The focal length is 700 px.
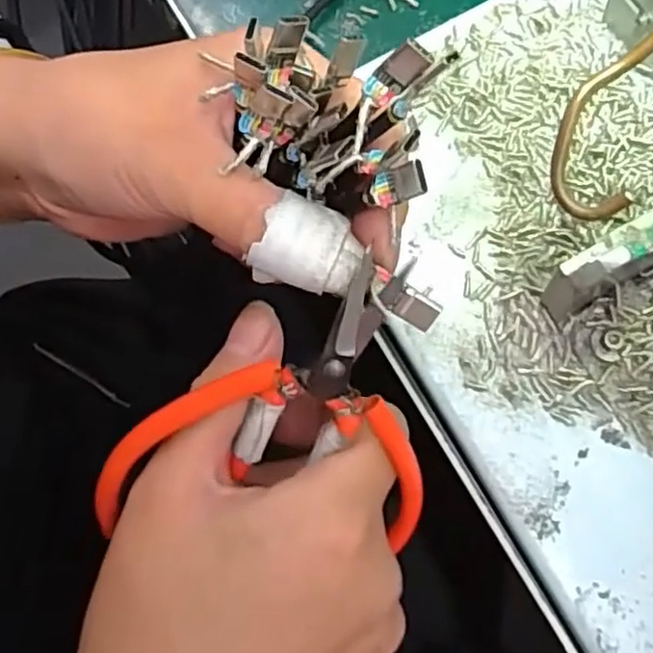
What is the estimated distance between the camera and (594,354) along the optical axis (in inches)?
8.82

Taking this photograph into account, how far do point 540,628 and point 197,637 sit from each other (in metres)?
0.318

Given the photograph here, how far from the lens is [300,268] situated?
0.551 ft

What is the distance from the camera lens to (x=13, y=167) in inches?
7.65

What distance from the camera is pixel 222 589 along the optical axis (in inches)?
6.83

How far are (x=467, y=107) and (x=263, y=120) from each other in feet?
0.372

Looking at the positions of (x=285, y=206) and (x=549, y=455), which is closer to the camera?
(x=285, y=206)

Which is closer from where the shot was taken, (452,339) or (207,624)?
(207,624)

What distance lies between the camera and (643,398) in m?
0.219

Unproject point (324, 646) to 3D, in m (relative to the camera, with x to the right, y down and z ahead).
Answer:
(0.000, 0.077, 0.182)

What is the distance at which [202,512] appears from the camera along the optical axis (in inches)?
7.11

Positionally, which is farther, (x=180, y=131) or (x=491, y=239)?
(x=491, y=239)

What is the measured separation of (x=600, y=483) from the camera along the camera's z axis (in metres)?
0.218

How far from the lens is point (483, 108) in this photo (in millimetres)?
253

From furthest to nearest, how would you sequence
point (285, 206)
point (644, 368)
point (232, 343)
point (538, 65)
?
1. point (538, 65)
2. point (644, 368)
3. point (232, 343)
4. point (285, 206)

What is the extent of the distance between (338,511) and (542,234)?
0.397ft

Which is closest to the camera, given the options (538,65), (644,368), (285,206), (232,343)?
(285,206)

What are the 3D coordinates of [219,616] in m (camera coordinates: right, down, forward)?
(-0.024, 0.066, 0.173)

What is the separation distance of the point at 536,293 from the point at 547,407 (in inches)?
1.51

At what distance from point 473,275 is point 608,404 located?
0.200ft

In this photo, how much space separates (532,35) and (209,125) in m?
0.151

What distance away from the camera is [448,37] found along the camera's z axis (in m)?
0.262

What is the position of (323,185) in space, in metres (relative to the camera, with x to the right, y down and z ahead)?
(-0.001, -0.035, 0.172)
